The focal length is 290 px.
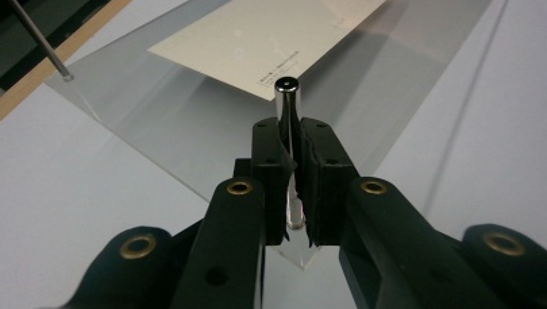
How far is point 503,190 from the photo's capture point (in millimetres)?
161

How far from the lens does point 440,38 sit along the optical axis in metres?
0.23

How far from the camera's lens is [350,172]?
8.3cm

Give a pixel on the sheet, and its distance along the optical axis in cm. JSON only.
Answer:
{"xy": [187, 120], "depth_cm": 25.1}

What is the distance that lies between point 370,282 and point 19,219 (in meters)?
0.28

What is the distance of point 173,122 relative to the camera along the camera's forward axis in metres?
0.25

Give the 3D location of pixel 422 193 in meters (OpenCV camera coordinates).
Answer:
(0.086, 0.023, 0.170)

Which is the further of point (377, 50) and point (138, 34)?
point (138, 34)

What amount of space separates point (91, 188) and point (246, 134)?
0.13 meters

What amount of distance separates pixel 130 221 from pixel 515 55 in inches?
11.73

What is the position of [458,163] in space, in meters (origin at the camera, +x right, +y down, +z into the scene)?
(0.110, 0.006, 0.175)

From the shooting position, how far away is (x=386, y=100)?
0.21 metres

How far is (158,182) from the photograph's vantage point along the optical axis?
22.1 cm

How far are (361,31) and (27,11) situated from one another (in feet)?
5.72

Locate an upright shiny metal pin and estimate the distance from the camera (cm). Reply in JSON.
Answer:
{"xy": [285, 95], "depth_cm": 10.0}

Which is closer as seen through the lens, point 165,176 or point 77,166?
point 165,176

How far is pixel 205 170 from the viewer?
0.712 ft

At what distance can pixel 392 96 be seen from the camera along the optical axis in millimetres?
214

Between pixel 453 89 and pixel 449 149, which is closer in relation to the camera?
pixel 449 149
